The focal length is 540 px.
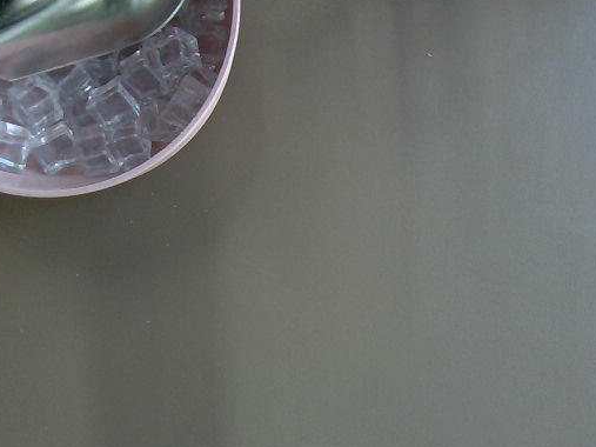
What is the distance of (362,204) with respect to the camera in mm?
371

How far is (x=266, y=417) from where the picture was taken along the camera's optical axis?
0.371 metres

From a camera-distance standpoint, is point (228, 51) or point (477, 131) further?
point (477, 131)

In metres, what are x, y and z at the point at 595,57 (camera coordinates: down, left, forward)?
(-0.115, -0.205, 0.368)

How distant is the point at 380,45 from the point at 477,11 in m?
0.071

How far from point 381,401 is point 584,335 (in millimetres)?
148

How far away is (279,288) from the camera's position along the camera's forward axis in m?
0.372

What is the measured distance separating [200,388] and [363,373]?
0.368ft

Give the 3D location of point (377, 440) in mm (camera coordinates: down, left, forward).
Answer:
(149, -55, 369)

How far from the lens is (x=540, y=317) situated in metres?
0.368

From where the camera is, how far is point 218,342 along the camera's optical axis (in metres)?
0.373

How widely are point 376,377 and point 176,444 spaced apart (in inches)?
5.67

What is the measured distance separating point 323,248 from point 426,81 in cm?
13.4

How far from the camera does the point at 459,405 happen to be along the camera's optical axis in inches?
14.50

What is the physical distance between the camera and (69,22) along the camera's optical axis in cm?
28.7

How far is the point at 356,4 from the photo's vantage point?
0.373 metres

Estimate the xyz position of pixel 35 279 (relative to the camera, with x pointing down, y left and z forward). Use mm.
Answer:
(38, 177, 376)

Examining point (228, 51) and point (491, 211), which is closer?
point (228, 51)

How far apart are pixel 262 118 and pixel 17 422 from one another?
0.874 ft

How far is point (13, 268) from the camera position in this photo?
376 millimetres
